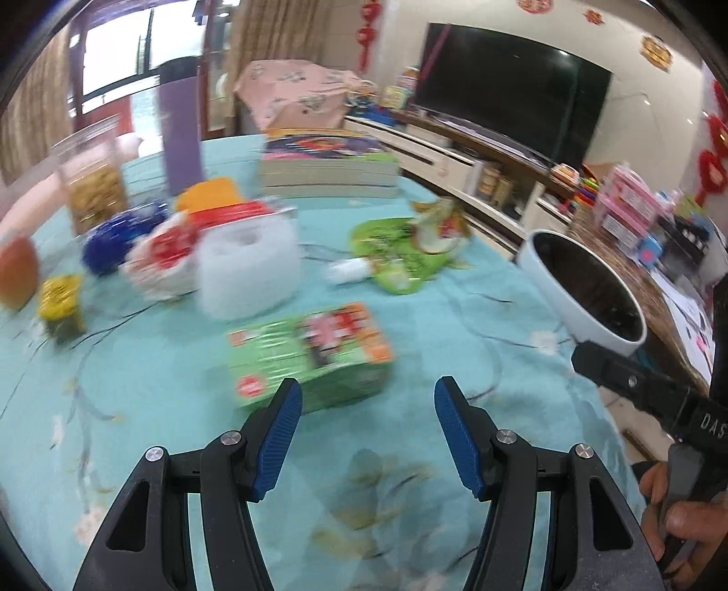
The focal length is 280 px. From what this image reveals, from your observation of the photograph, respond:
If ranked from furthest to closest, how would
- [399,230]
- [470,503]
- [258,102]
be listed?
1. [258,102]
2. [399,230]
3. [470,503]

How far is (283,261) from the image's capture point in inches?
7.33

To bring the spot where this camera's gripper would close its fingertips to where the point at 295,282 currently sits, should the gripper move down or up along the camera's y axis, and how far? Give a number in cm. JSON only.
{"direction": "up", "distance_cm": 5.6}

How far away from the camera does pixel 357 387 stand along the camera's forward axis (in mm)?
158

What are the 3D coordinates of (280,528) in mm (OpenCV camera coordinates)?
(-46, 113, 110)

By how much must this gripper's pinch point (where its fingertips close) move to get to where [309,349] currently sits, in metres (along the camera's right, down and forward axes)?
(-0.030, -0.015, 0.013)

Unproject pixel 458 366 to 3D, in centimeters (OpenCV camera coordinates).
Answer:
(6.6, 4.0, 19.8)

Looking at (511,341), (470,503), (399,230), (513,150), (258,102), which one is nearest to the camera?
(470,503)

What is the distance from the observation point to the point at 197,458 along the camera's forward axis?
0.066 meters

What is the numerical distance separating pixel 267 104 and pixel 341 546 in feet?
7.672

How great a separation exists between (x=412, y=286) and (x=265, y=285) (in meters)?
0.125

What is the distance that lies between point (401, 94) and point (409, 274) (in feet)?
6.322

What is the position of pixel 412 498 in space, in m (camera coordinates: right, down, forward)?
(0.024, 0.104, 0.132)

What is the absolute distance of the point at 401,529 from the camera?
0.387 ft

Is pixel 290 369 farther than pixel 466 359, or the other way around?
pixel 466 359

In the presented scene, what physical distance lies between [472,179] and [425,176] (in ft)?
1.005

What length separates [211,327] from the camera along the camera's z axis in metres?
0.190

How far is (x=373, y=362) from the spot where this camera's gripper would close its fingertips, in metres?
0.017

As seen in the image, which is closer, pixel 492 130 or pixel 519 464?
pixel 519 464

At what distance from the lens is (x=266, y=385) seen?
126 mm

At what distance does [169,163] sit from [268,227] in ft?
0.799

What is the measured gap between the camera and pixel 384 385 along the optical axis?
17.5cm

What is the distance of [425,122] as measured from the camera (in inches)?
53.83

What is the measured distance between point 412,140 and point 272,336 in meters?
1.706

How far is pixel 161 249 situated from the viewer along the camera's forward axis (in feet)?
0.549

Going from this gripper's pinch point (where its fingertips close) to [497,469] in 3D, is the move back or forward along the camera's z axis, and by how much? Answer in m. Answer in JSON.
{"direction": "back", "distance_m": 0.066}
